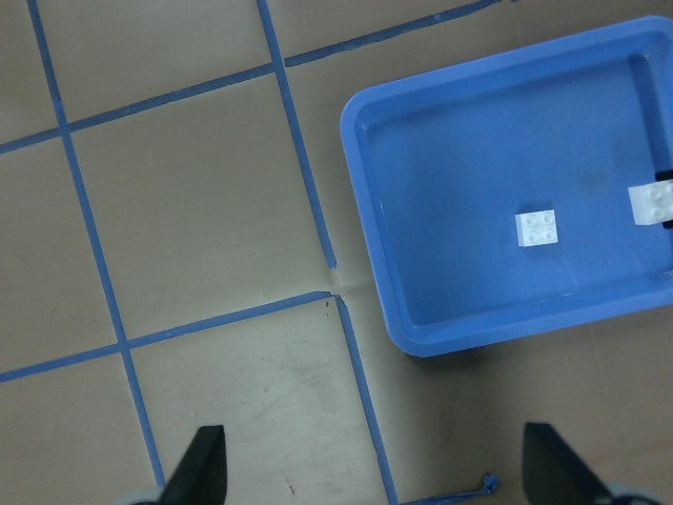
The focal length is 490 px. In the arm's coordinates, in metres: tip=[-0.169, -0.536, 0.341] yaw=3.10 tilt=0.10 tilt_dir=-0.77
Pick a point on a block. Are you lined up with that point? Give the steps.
Block: pixel (536, 226)
Spot straight below the gripper: (377, 300)
Gap right in the picture ≈ 0.155 m
Gap up in the picture ≈ 0.070 m
Picture right, in the arm's axes = (cos(yaw), sin(yaw)) = (cos(3.10), sin(3.10)) = (-0.999, 0.042)
Picture up, in the arm's axes = (-sin(yaw), cos(yaw)) = (-0.042, -0.999)
Move = gap right × picture right + gap up × picture up = 0.155 × (-0.999, 0.042) + 0.070 × (-0.042, -0.999) = (-0.158, -0.063) m
Target = tip + move = (-0.169, -0.536) + (-0.158, -0.063) = (-0.327, -0.599) m
Length of the move = √((-0.158)² + (-0.063)²) = 0.170 m
Lined up (within 0.02 m)? 0.170 ≥ 0.02, so no
